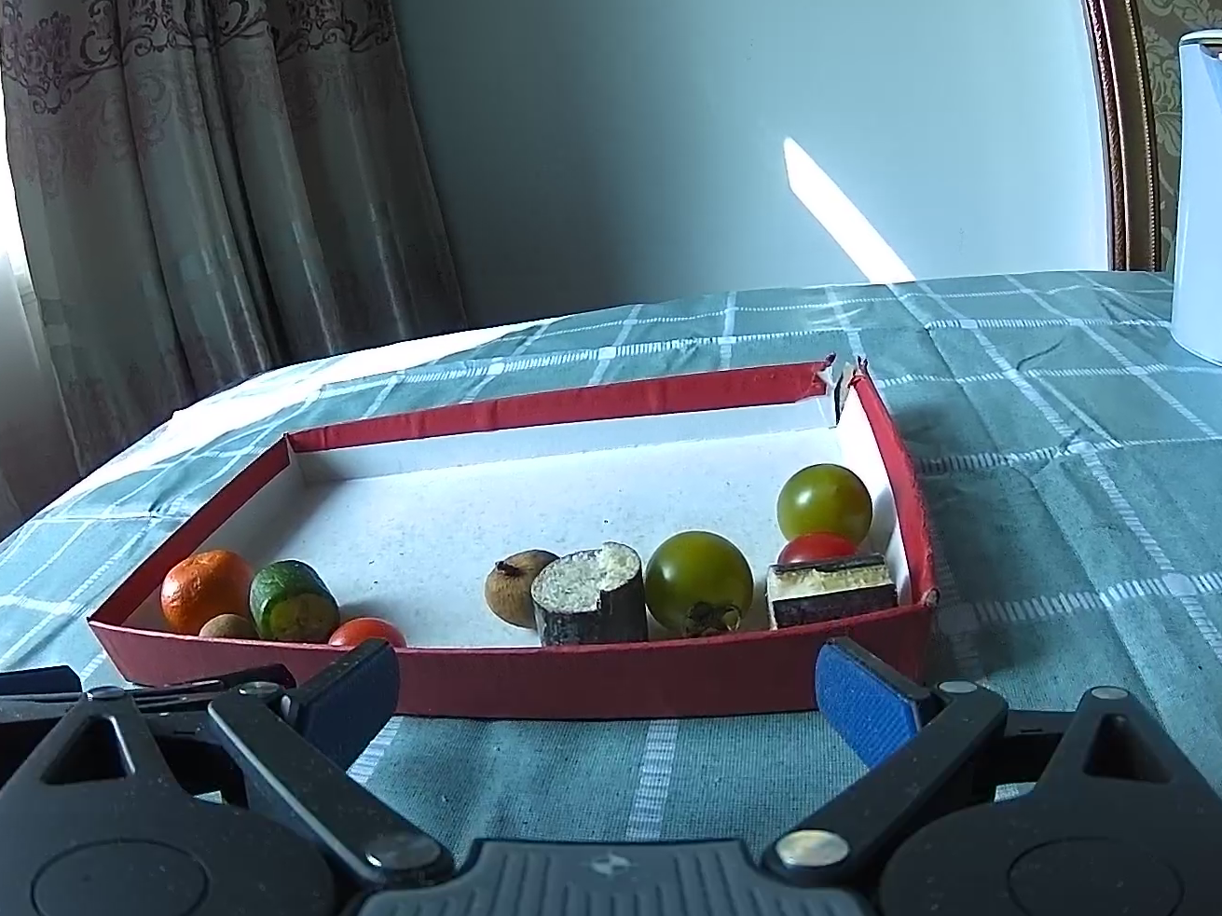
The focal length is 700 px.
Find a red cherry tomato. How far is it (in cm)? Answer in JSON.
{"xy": [810, 541], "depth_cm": 21.8}
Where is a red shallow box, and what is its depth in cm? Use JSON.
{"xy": [401, 508], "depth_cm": 33.9}
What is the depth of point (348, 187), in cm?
114.9
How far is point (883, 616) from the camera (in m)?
0.163
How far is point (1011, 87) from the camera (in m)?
0.772
